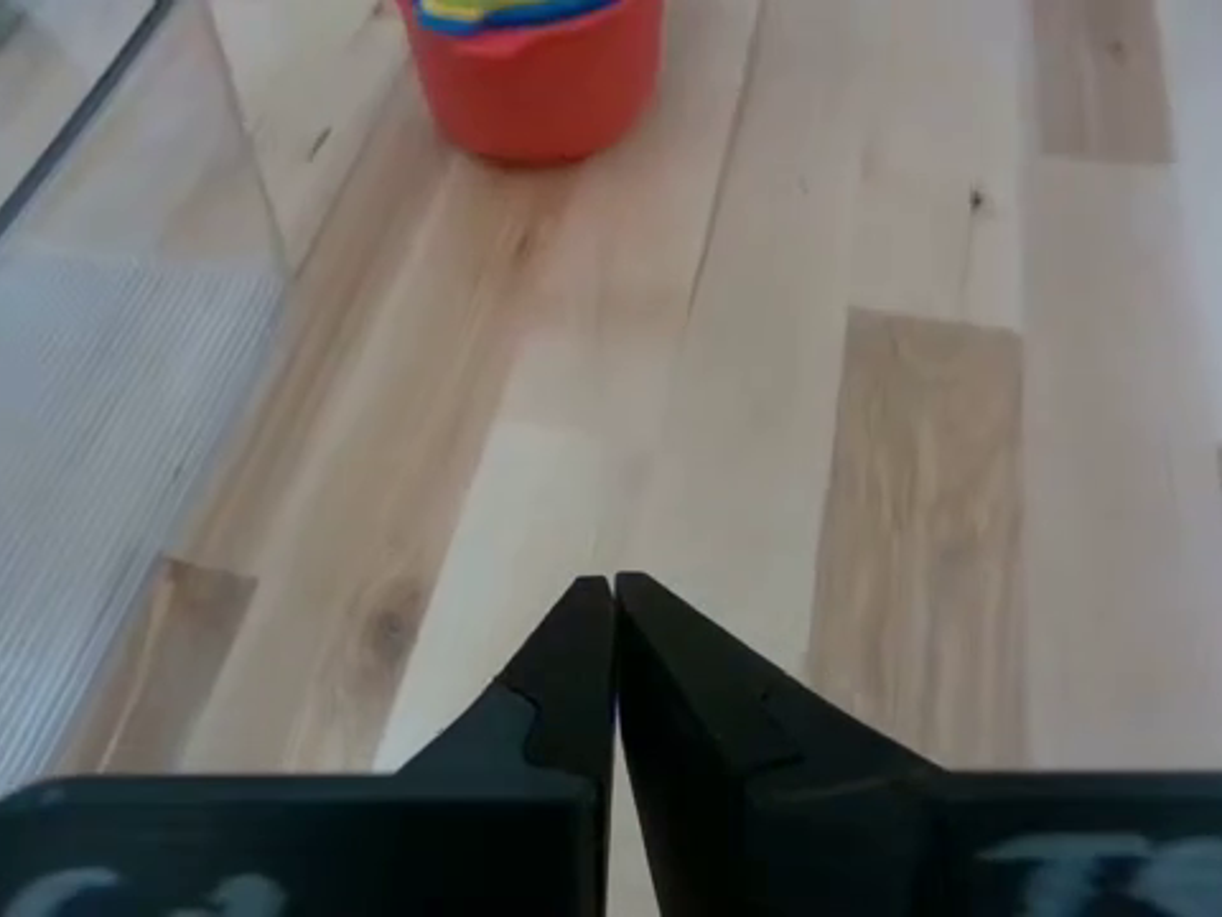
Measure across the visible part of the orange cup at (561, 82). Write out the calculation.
Actual size: about 7.2 cm
Opposite edges: (421, 82), (655, 82)
Size in the image = 655 - 421 = 234 px
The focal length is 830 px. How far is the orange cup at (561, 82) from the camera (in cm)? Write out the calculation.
Distance = focal length * actual size / size in the image = 830 * 7.2 / 234 = 25.5 cm
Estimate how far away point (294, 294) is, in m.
0.248
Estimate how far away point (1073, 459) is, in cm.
19.9
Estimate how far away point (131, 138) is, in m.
0.292
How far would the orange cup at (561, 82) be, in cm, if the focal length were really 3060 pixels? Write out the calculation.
Distance = focal length * actual size / size in the image = 3060 * 7.2 / 234 = 94.2 cm
